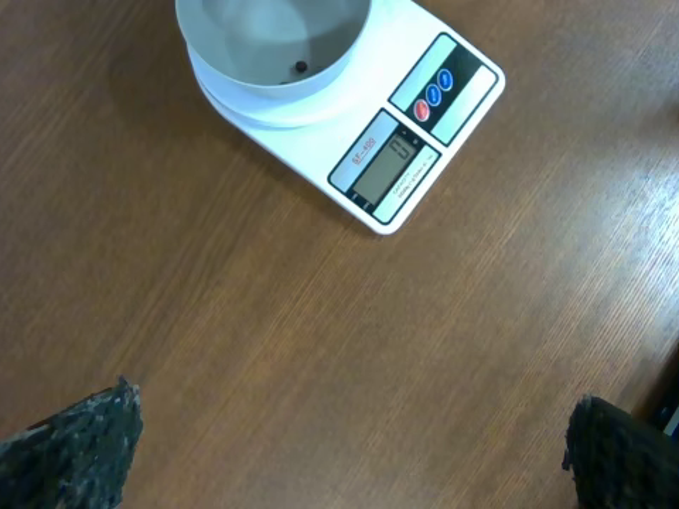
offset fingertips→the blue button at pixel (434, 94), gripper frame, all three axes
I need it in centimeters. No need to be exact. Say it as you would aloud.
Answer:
five centimetres to the right, three centimetres up, twenty-eight centimetres forward
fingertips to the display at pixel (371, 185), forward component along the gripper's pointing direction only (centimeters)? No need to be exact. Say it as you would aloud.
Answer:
twenty-five centimetres
